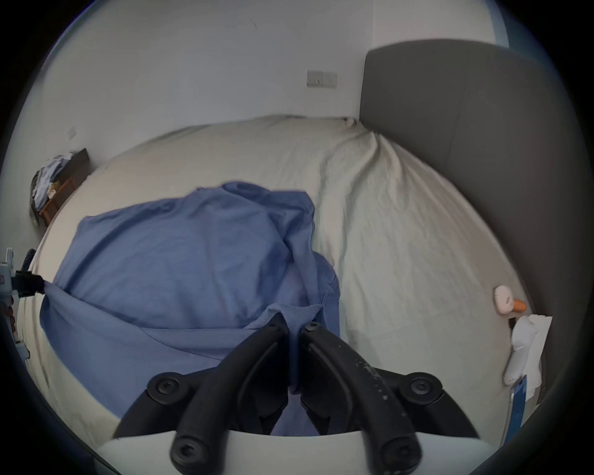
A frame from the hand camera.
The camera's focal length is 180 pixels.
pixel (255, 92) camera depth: 76 centimeters
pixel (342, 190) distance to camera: 31 centimeters
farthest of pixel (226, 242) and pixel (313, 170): Pixel (313, 170)
